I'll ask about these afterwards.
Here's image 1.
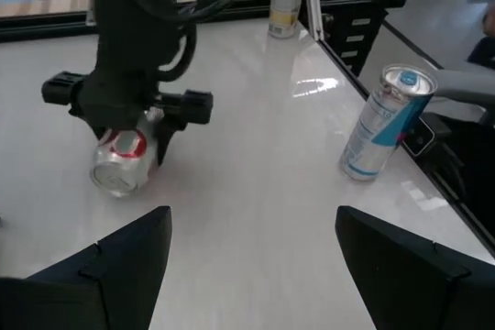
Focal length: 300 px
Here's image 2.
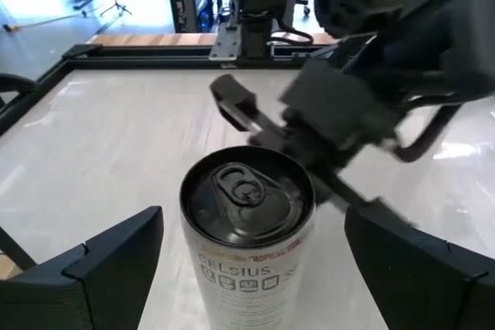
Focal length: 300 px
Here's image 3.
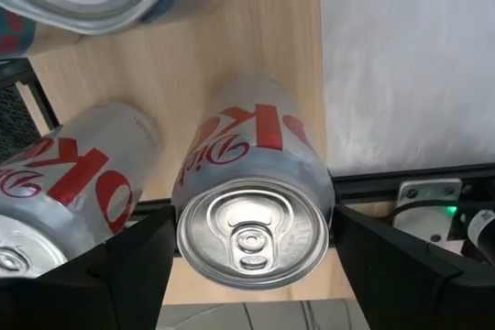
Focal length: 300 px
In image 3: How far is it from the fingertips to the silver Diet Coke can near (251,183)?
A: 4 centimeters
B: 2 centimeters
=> B
